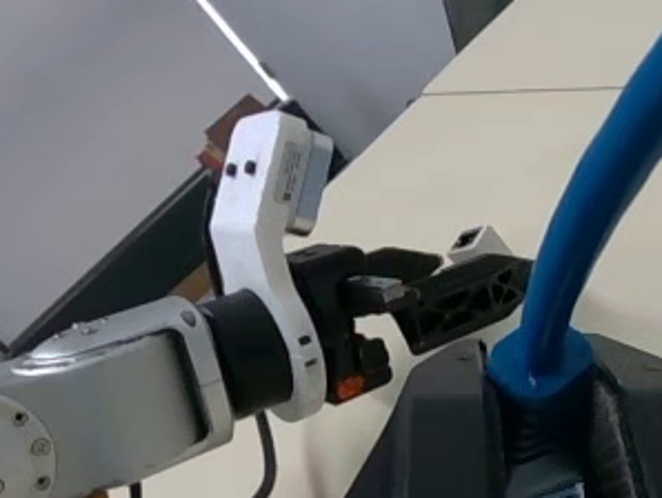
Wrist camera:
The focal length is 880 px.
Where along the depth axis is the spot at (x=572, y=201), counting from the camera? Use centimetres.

6.9 cm

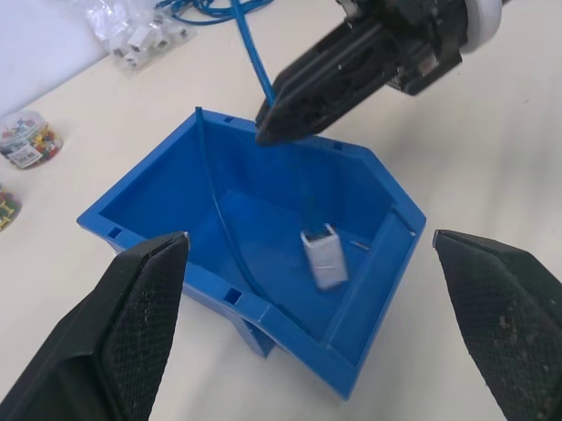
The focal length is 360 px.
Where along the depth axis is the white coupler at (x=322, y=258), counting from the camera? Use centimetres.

22.0 cm

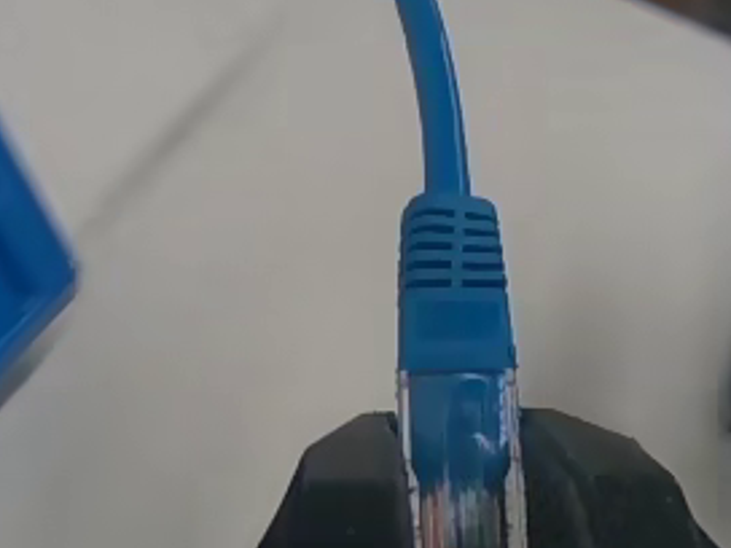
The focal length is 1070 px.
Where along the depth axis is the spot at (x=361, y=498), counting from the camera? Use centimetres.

7.8 cm

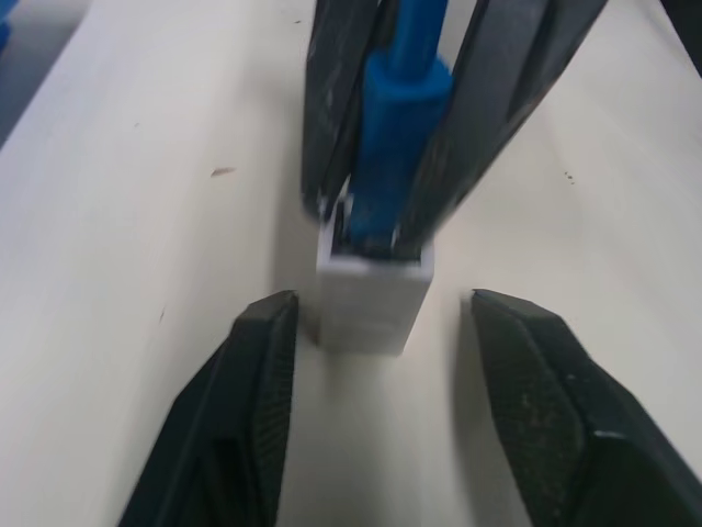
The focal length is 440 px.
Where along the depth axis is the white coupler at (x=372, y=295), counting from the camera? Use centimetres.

8.0 cm

